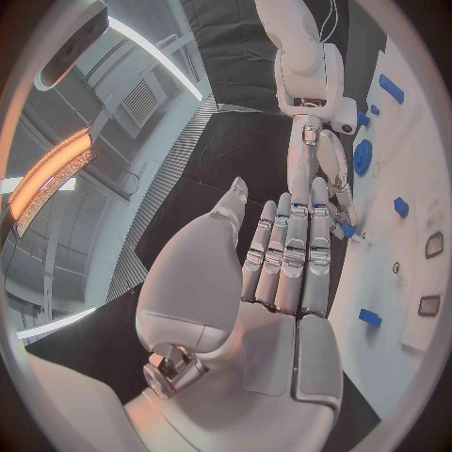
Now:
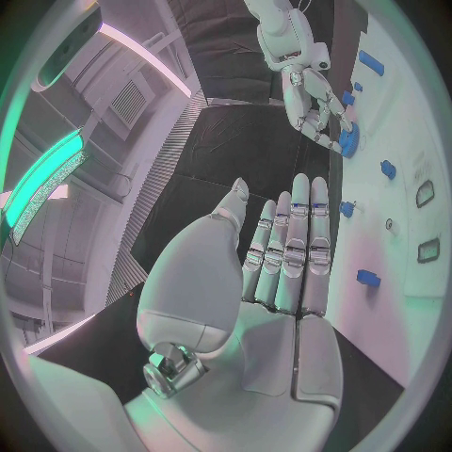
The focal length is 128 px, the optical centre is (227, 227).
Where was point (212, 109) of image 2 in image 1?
[222, 115]
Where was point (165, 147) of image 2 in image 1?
[174, 149]
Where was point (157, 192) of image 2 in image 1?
[164, 193]
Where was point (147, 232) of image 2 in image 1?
[152, 232]
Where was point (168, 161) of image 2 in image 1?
[176, 163]
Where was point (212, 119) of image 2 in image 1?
[222, 124]
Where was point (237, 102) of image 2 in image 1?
[247, 109]
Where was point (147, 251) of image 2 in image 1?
[151, 251]
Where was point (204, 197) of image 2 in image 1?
[211, 203]
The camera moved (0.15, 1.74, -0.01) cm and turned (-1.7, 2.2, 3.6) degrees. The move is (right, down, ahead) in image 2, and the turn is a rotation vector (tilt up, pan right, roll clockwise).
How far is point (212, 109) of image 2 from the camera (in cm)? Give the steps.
Same point in image 1: (222, 115)
Lens distortion: too large to triangulate
Depth by eye ≈ 135.3 cm
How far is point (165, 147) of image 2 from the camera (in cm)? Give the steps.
Same point in image 1: (174, 149)
Lens distortion: too large to triangulate
Depth by eye ≈ 156.3 cm
